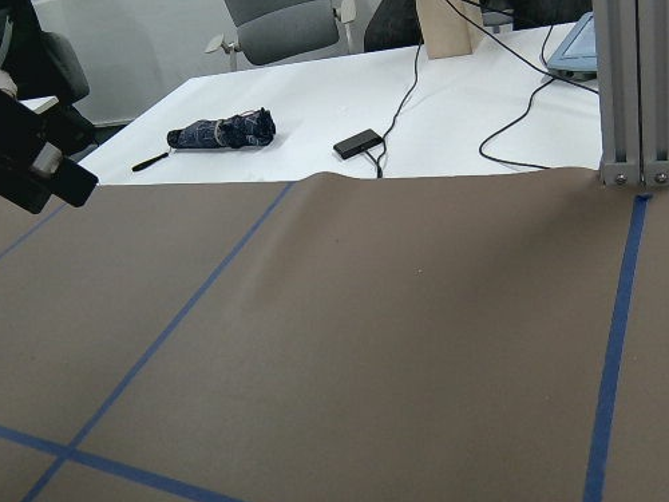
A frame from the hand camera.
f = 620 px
Quick one: depth of point (412,324)? Tell me briefly.
It's roughly 50.5 centimetres from the lens.
What's the range from the camera to point (364,194)? Tell me briefly.
That's 69.4 centimetres.
What is the true 3D distance from point (558,362) to point (248,297)? Tell me briefly.
About 30.2 centimetres, straight-line.
Which lies at the greater depth: point (248,297) or point (24,477)? Tell me briefly.
Point (248,297) is deeper.
